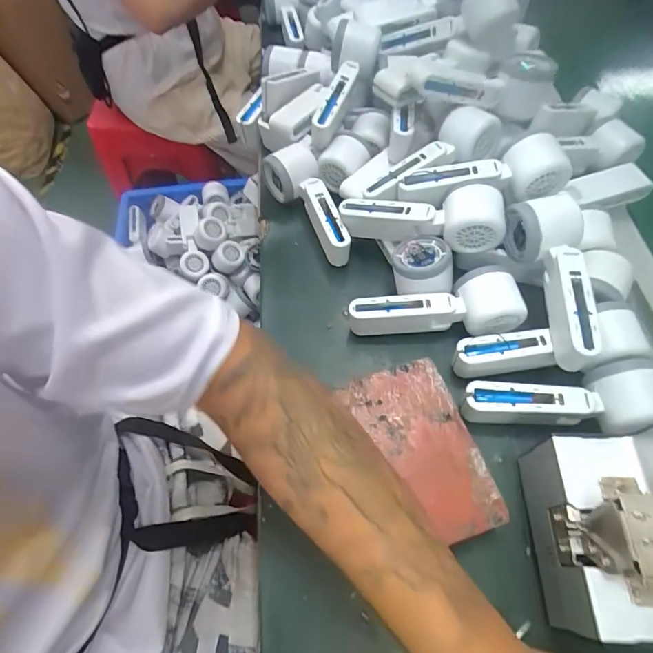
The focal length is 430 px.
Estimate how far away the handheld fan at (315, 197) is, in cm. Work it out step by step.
Edge pixels: (284, 148), (338, 267)
True size ≈ 15.5 cm
Apparent size = √((338 - 284)² + (267 - 148)²) = 131 px
Depth = focal length × true size / apparent size = 430 × 15.5 / 131 = 50.9 cm
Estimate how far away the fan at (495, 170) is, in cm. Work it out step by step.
Edge pixels: (399, 199), (563, 150)
True size ≈ 17.4 cm
Apparent size = √((563 - 399)² + (199 - 150)²) = 171 px
Depth = focal length × true size / apparent size = 430 × 17.4 / 171 = 43.8 cm
